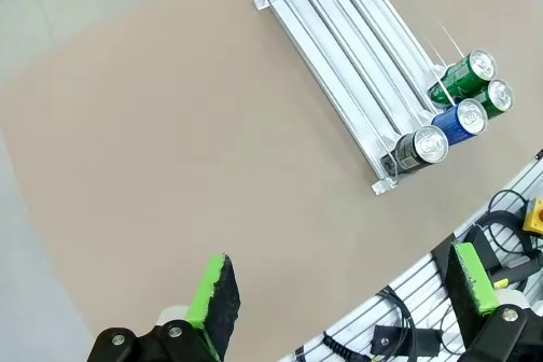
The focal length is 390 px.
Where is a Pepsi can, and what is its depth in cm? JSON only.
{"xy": [461, 122], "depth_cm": 50.6}
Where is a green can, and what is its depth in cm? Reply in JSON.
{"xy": [496, 97], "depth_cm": 53.1}
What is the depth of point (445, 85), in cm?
60.1
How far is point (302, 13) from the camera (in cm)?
63.1
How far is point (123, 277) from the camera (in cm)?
48.2
